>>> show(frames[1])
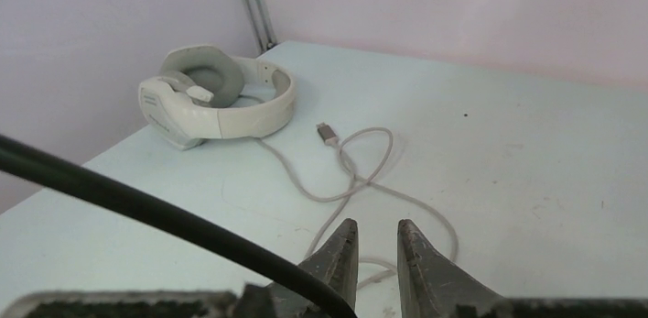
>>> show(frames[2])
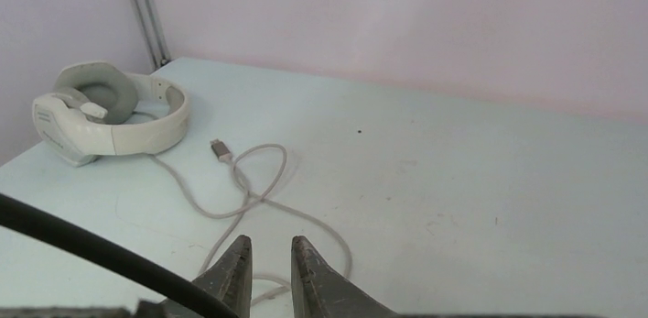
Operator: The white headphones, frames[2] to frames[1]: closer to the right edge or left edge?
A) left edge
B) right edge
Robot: B)
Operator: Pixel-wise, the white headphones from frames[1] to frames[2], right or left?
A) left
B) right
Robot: A)
